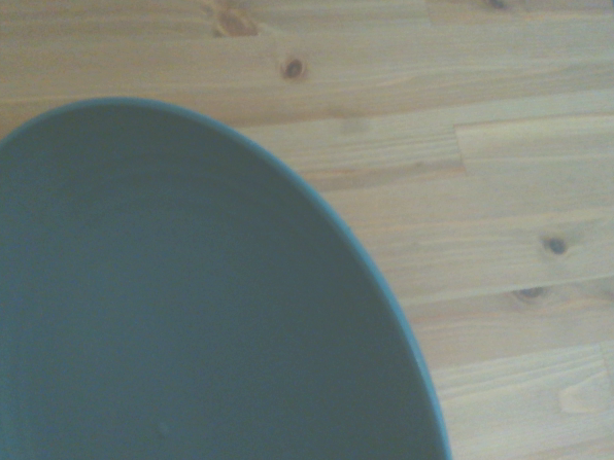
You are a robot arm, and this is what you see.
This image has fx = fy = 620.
pixel <484, 327> z-depth ... 46 centimetres.
pixel <489, 74> z-depth ... 54 centimetres.
pixel <421, 93> z-depth ... 52 centimetres.
pixel <80, 6> z-depth ... 50 centimetres.
pixel <142, 38> z-depth ... 50 centimetres.
pixel <414, 29> z-depth ... 54 centimetres.
measured depth of pixel <511, 232> ... 49 centimetres.
distance from pixel <489, 74> to pixel <511, 232> ... 14 centimetres.
